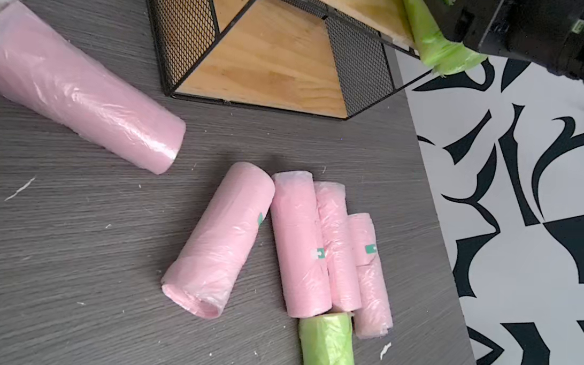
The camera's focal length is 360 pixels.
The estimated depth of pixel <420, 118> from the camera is 827 millimeters.
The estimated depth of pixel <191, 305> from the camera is 305 millimeters.
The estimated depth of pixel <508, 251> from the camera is 705 millimeters.
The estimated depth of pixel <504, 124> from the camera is 714 millimeters.
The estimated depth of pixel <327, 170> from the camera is 510 millimeters.
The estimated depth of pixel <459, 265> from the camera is 768 millimeters.
